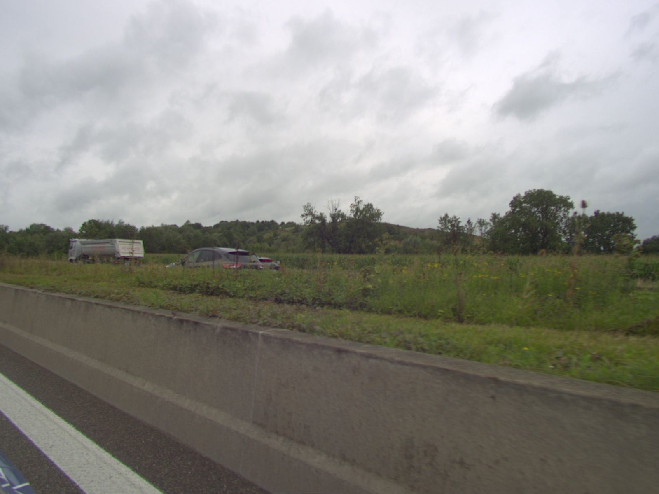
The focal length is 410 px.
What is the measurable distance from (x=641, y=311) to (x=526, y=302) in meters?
0.76

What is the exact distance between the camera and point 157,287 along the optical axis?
6916mm

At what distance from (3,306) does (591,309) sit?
8709 millimetres

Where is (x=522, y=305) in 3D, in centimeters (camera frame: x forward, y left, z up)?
(355, -163, -48)

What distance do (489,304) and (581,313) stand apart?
762mm

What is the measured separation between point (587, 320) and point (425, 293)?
1606mm

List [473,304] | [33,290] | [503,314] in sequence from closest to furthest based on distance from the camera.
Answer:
[503,314] < [473,304] < [33,290]

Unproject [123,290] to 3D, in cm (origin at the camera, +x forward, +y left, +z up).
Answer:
(676, 346, -72)

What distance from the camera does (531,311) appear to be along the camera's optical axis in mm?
3392

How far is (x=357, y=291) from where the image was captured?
464 cm

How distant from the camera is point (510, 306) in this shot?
12.0 feet

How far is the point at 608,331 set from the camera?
2.85 metres

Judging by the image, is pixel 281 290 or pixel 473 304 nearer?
pixel 473 304

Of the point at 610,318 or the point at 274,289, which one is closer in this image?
the point at 610,318

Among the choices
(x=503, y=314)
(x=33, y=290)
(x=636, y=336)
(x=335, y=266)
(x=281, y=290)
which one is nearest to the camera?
(x=636, y=336)

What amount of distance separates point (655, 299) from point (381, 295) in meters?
2.41

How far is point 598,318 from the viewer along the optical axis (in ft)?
10.1

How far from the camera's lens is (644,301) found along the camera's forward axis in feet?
10.4

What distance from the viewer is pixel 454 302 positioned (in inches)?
153

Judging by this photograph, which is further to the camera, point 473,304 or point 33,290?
point 33,290

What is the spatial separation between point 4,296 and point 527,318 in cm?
804

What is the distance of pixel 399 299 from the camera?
13.7ft

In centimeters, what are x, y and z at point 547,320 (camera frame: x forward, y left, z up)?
(322, -167, -55)
